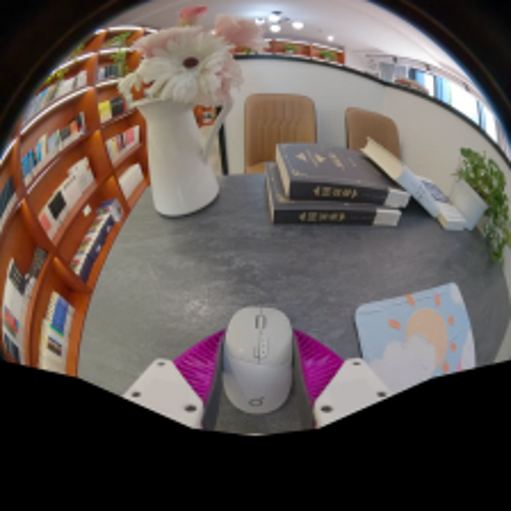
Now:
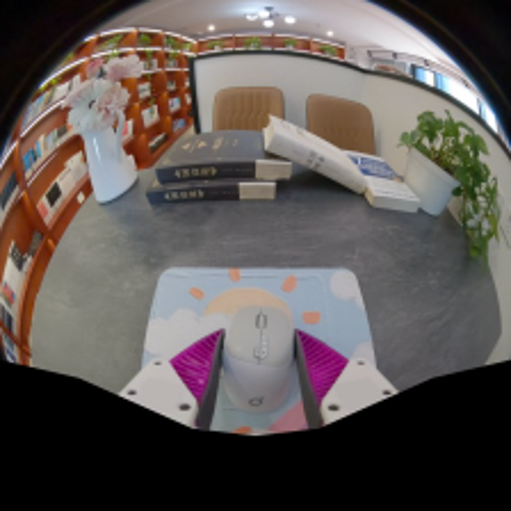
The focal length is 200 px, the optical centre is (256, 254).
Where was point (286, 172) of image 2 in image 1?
[404, 201]
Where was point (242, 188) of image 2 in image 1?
[379, 214]
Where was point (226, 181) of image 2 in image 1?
[365, 206]
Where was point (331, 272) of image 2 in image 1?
[449, 287]
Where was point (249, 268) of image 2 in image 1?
[415, 293]
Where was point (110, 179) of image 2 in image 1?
[192, 184]
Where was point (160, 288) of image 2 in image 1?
[362, 331]
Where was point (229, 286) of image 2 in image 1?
[411, 312]
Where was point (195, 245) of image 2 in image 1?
[367, 277]
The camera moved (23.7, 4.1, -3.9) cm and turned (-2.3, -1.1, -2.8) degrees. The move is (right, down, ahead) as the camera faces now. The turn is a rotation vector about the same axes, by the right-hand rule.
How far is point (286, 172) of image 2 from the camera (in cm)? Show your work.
Match in image 1: (404, 201)
Lens distortion: too large to triangulate
Depth ≈ 31.1 cm
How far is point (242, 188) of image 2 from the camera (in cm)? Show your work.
Match in image 1: (379, 214)
Lens distortion: too large to triangulate
Depth ≈ 31.8 cm
